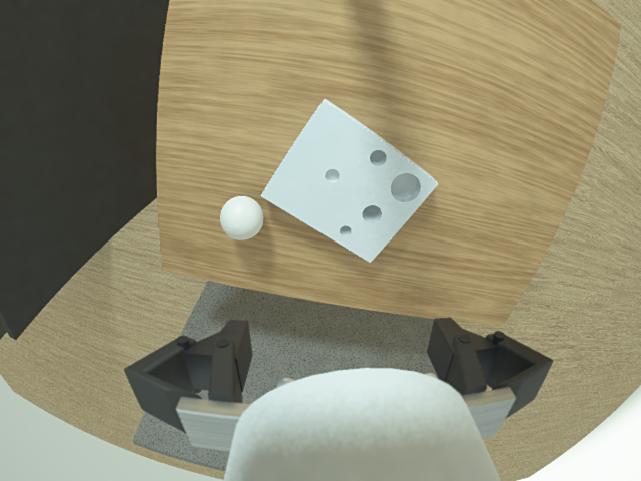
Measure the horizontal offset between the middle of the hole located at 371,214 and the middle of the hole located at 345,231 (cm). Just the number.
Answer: 4.9
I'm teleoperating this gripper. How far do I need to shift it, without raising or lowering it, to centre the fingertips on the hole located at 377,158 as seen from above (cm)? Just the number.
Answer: 6.0
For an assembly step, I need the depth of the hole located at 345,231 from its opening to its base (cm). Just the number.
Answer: 1.7
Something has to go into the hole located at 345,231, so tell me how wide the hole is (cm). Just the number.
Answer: 1.8
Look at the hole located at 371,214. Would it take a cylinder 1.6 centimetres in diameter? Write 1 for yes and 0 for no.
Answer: 1
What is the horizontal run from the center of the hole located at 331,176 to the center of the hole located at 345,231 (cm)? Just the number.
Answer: 9.1
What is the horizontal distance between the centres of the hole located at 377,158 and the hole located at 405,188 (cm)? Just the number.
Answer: 6.1
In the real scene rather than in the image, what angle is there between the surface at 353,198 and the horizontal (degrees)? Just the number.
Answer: 0
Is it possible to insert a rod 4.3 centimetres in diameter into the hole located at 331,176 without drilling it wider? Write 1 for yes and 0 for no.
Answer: 0
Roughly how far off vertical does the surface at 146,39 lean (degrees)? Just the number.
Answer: 0
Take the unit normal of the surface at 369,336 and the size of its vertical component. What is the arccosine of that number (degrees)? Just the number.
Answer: 90
